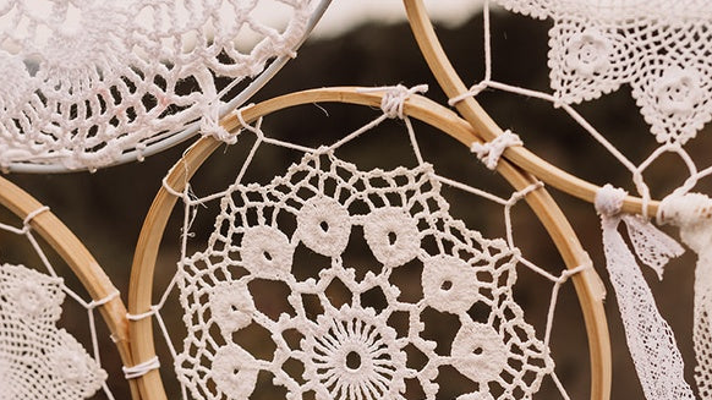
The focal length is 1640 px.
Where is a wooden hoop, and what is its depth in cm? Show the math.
Location: (455, 131)
Edges: (132, 296), (606, 333)
Apparent span = √((606 - 132)² + (333 - 296)²) = 475 px
Physical span ≈ 19.5 cm
Depth = focal length × physical span / apparent span = 1640 × 19.5 / 475 = 67.3 cm
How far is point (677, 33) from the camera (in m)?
0.61
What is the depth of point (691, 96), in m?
0.61
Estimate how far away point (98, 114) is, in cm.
66.7
